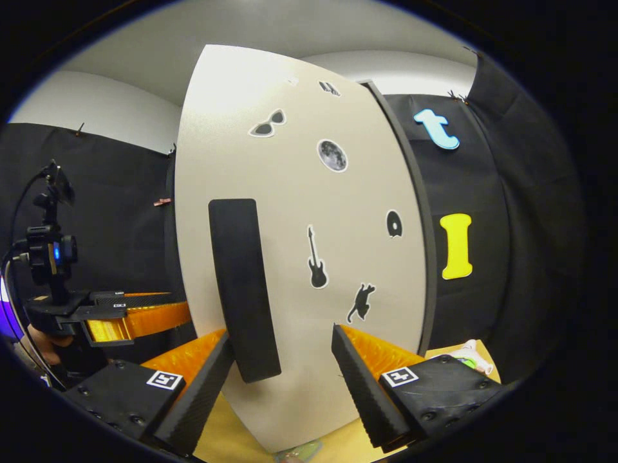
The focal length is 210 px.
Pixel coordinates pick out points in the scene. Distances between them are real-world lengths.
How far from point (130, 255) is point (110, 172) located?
53.8 centimetres

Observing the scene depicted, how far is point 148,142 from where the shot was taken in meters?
1.134

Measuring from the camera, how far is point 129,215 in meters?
0.765

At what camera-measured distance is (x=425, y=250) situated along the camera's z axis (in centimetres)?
32.4

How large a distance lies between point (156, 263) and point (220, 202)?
1077 millimetres

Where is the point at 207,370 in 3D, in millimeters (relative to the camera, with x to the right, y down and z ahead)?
(-47, 79, 71)

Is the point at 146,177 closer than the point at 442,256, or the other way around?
the point at 442,256

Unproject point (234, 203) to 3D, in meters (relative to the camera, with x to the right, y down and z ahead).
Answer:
(-0.043, -0.019, 0.112)

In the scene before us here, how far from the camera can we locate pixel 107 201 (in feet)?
2.109

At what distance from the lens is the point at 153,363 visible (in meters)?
0.064

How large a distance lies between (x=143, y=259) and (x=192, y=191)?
101.3cm

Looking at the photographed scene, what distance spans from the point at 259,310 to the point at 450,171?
3.129ft

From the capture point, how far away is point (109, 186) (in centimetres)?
66.1

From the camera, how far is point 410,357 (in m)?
0.082

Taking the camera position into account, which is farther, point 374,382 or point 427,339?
point 427,339

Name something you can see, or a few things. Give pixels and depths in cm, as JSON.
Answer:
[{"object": "dark vertical handle", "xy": [245, 289], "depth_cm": 11.0}]

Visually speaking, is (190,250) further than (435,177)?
No

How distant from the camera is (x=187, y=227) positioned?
0.116 metres
